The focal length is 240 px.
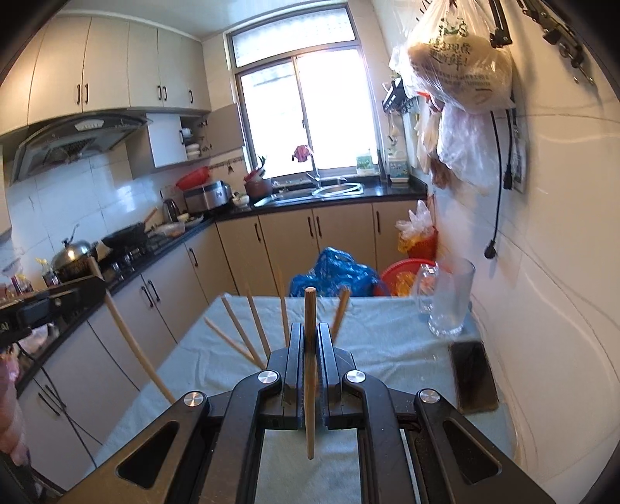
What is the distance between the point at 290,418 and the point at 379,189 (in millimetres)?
1584

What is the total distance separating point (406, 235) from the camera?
3.732 ft

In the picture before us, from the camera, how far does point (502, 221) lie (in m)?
0.451

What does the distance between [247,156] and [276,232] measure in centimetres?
90.5

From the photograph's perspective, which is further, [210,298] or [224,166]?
[224,166]

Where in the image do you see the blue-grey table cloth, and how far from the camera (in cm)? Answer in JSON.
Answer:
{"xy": [388, 341], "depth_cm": 45.1}

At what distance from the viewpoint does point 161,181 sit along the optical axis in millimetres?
1669

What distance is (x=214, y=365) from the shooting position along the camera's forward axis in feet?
1.511

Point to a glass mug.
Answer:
(450, 299)

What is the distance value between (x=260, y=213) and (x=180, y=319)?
850 millimetres

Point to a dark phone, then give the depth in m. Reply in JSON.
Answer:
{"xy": [473, 376], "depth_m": 0.311}

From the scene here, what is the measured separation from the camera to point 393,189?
55.27 inches

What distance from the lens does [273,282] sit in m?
1.770

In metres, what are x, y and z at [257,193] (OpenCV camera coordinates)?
(-0.382, -0.588, 1.793)

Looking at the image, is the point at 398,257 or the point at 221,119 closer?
the point at 398,257

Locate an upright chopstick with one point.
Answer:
(309, 392)

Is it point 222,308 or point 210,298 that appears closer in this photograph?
point 222,308

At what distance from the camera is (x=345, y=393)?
76mm

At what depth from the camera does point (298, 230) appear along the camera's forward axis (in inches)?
60.12

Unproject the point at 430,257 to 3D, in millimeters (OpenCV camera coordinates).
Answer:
(680, -55, 1170)

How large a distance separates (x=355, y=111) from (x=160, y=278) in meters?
1.863
